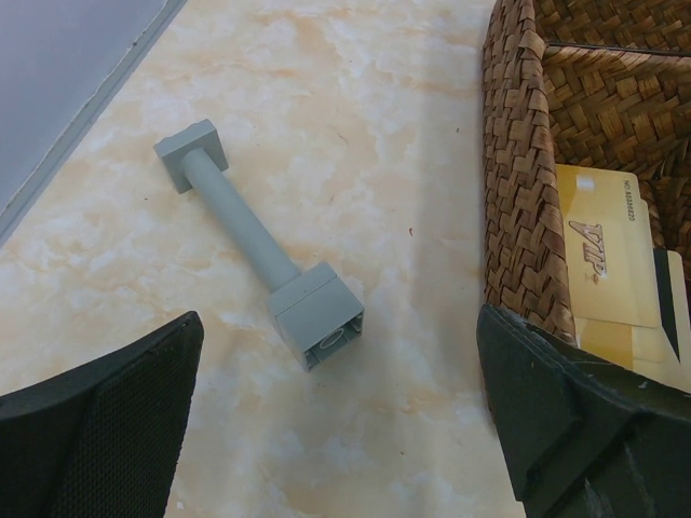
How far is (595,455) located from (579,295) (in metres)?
0.141

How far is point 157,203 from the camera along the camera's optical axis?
25.5 centimetres

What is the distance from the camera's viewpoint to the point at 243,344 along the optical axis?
0.710ft

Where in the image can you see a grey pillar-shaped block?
[254, 243]

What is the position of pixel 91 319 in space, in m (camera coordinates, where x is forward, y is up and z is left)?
(0.223, -0.029, 0.122)

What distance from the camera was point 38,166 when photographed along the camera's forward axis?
29.7 centimetres

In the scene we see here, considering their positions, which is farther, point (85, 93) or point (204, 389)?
point (85, 93)

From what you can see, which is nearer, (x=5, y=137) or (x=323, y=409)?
(x=323, y=409)

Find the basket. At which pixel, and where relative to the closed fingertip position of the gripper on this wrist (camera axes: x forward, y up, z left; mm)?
(516, 183), offset (46, 51, -71)

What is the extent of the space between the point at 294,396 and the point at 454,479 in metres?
0.075

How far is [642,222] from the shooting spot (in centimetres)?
22.4

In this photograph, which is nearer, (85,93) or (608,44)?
(608,44)

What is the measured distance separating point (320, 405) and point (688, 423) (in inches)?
6.28

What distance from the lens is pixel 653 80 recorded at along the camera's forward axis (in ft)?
0.668

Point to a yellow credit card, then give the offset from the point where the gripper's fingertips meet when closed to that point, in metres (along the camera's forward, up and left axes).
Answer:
(603, 246), offset (0.069, 0.025, -0.121)

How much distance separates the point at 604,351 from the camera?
196mm

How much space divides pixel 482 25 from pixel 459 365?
9.74 inches

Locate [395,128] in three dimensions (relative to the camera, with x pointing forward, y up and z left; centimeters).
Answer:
(28.0, 7.8, -3.0)

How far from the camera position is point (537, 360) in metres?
0.105

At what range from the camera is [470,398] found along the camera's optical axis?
0.672 ft
